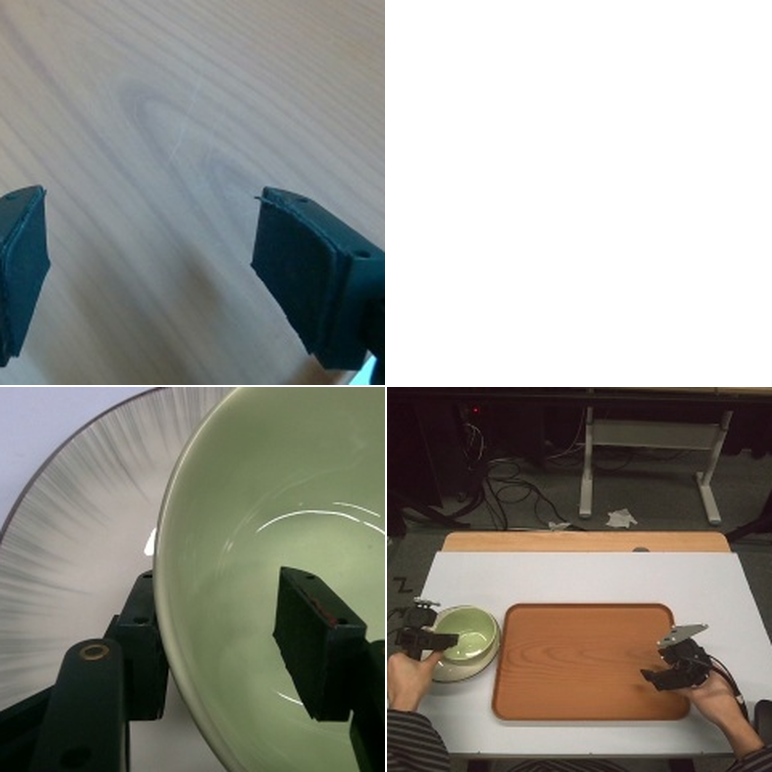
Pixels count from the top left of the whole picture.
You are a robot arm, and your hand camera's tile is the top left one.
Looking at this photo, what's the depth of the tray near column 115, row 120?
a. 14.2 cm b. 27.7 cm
a. 14.2 cm
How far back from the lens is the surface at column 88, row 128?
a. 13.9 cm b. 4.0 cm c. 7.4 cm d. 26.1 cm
a. 13.9 cm
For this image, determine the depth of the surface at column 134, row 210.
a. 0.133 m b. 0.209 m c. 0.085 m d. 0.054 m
a. 0.133 m
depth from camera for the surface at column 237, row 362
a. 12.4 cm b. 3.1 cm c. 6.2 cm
a. 12.4 cm
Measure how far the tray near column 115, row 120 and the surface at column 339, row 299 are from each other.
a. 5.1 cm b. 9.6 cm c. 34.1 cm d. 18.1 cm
b. 9.6 cm
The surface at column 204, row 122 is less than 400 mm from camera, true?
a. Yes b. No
a. Yes
